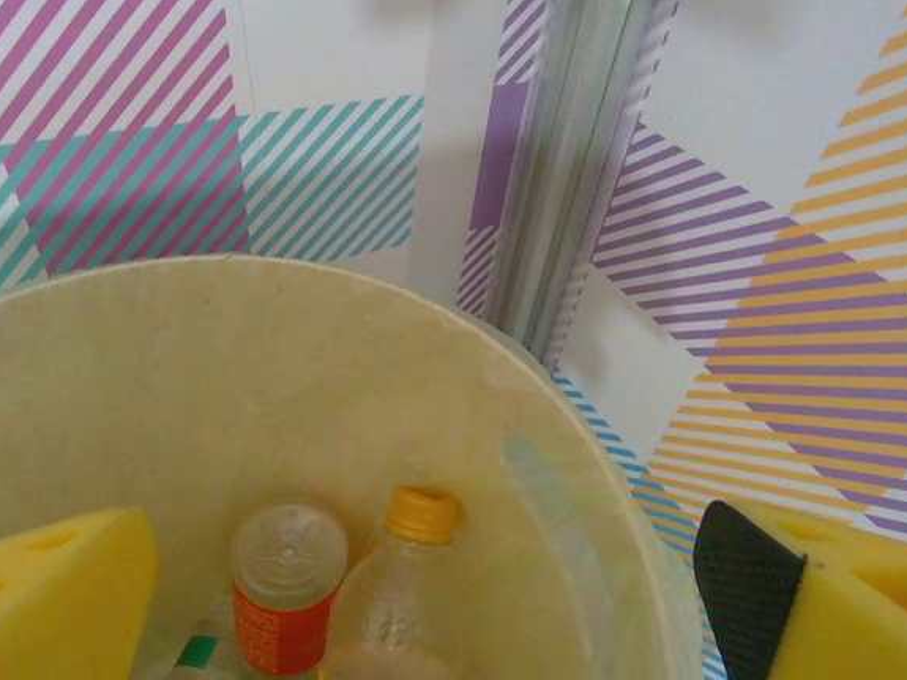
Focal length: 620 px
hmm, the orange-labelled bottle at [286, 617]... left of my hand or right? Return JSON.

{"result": "left"}

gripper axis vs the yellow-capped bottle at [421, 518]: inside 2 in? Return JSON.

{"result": false}

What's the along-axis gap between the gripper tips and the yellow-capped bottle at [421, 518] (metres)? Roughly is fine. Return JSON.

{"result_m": 0.13}

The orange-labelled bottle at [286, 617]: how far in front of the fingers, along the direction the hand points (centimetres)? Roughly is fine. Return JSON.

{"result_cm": 13}

